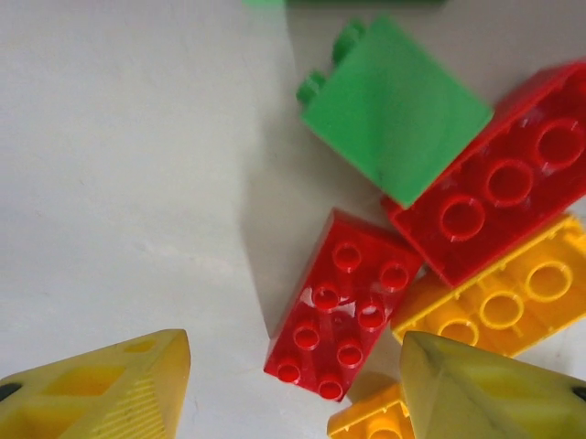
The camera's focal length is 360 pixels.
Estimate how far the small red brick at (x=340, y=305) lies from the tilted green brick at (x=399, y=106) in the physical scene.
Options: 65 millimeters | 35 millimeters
65 millimeters
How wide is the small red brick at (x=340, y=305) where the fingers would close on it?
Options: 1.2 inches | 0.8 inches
1.2 inches
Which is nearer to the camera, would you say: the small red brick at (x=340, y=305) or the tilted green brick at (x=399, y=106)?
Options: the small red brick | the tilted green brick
the tilted green brick
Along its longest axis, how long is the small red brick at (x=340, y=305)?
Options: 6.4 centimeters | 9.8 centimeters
6.4 centimeters
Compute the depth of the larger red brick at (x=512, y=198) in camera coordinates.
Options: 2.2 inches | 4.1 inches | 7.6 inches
4.1 inches
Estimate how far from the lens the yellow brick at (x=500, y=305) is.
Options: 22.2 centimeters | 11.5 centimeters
11.5 centimeters
